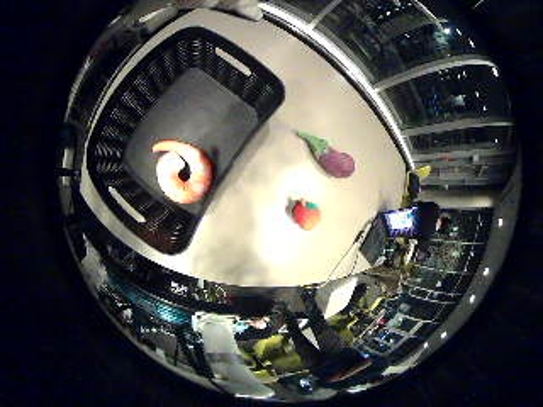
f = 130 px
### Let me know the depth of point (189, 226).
19.5 centimeters

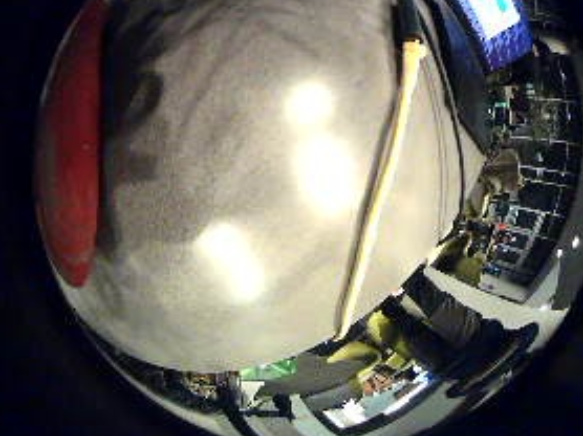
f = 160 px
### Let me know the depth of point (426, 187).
10.3 centimeters

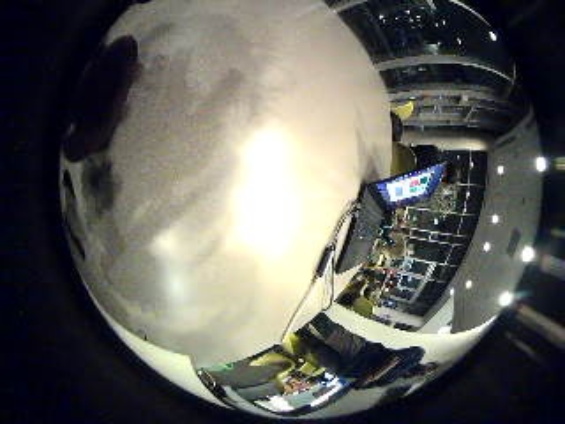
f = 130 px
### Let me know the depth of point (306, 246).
20.5 centimeters

